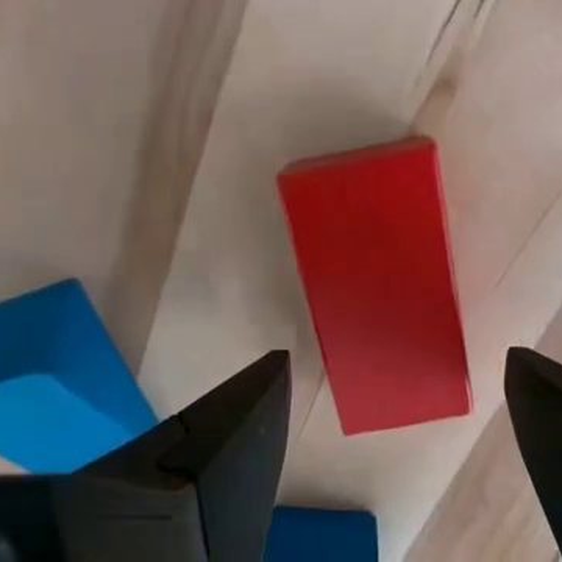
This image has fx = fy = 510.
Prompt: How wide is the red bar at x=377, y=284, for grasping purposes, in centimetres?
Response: 2.9 cm

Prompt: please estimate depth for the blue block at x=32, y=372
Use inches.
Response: 3.9 in

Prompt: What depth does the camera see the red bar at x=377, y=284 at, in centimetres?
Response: 10.0 cm

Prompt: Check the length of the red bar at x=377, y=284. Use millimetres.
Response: 61 mm

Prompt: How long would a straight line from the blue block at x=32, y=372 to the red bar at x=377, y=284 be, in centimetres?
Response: 7.0 cm

